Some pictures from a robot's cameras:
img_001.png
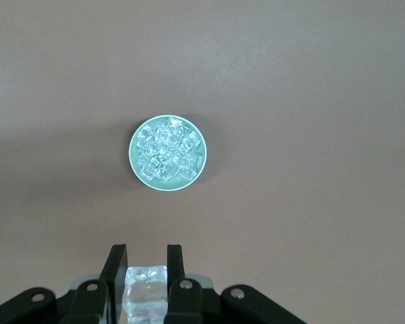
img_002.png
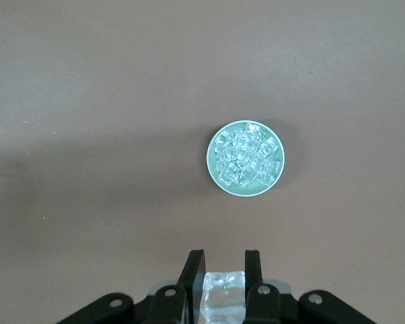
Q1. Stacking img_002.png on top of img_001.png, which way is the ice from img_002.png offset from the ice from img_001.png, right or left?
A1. Right.

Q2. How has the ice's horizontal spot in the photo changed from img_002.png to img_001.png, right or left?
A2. Left.

